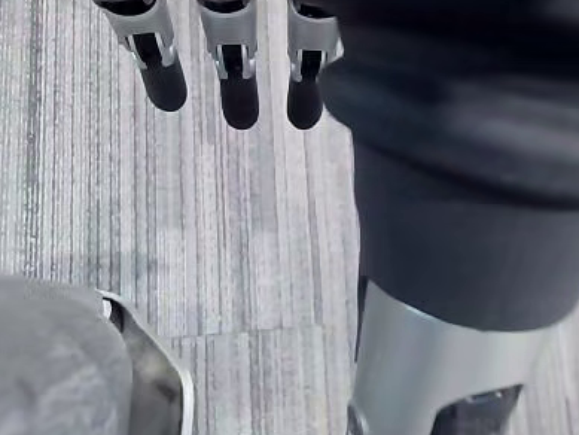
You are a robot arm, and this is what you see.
Comparing the surface at (383, 426) and the surface at (503, 301), the more distant object is the surface at (383, 426).
Comparing the surface at (435, 210) and the surface at (381, 417), the more distant object is the surface at (381, 417).
Comparing the surface at (404, 164) and the surface at (454, 423), the more distant object is the surface at (454, 423).
The estimated depth of the surface at (457, 243) from the camera is seven centimetres.
The estimated distance from the surface at (454, 423) to the surface at (435, 210) is five centimetres.
As the crow flies, the surface at (404, 164) to the surface at (503, 301) is three centimetres.
